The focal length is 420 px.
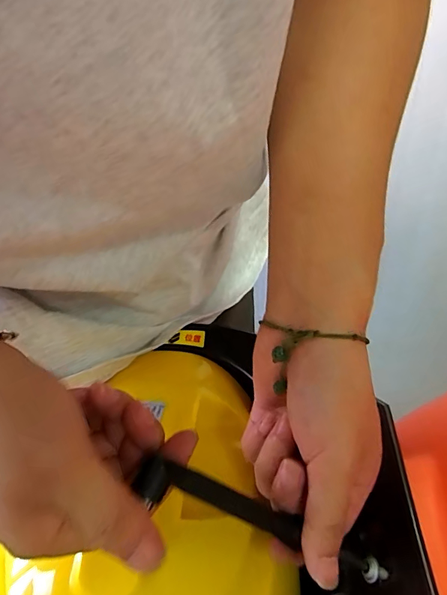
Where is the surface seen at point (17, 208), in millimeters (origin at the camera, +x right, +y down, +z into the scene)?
(-83, -36, 169)

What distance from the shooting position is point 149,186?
7.54 inches

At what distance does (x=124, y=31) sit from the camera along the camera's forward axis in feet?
0.445

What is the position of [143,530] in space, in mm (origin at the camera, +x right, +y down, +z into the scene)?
(-32, 93, 167)

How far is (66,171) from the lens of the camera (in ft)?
0.542

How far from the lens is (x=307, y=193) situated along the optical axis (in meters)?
0.224

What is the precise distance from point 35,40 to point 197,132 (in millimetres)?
72

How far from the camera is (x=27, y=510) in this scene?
0.501 feet

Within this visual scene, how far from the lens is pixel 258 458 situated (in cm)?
23.2

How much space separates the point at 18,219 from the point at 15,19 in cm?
7.6

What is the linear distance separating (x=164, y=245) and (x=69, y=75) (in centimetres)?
14.5

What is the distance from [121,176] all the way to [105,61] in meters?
0.048

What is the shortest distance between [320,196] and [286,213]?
0.073ft

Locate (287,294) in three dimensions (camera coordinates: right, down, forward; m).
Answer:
(0.035, -0.002, 0.227)

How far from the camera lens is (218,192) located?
8.93 inches

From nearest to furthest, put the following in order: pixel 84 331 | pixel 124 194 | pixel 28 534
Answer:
pixel 28 534, pixel 124 194, pixel 84 331

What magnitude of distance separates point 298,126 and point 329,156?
0.025 m

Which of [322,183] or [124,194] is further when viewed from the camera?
[322,183]

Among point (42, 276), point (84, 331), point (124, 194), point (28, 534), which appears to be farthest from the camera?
point (84, 331)

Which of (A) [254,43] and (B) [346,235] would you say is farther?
(B) [346,235]

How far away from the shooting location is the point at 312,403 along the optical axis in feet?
0.666

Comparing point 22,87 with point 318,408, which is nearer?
point 22,87

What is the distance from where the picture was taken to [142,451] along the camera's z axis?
0.642ft
